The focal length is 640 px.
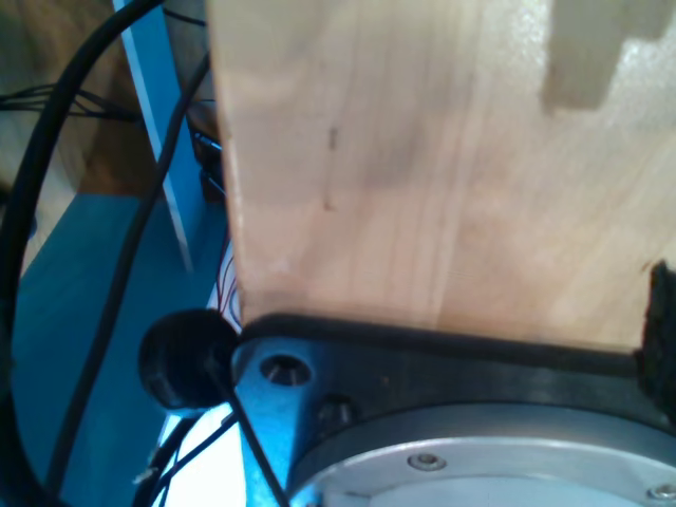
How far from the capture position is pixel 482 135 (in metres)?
0.108

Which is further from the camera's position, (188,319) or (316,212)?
(188,319)

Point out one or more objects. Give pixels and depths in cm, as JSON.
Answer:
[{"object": "pale wooden panel", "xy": [423, 158], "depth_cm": 11.2}, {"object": "metal flange", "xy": [475, 465], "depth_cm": 14.4}]

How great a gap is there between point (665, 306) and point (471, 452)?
0.050 m

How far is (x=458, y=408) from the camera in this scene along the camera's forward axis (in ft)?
0.456

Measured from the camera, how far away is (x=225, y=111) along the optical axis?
111 millimetres

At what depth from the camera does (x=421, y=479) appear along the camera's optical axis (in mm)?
148

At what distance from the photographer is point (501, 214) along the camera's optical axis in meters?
0.118

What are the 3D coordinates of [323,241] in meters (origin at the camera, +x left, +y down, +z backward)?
(0.002, -0.003, -0.129)

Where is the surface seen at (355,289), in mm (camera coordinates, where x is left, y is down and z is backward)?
(-4, 7, -137)

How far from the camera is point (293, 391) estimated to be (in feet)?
0.520

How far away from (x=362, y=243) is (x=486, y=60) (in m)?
0.043

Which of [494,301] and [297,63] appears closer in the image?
[297,63]

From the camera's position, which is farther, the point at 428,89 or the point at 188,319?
the point at 188,319

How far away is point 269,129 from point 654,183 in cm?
6.6

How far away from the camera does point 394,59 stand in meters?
0.101

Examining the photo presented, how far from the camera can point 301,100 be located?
0.353 ft

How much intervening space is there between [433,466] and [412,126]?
3.14 inches
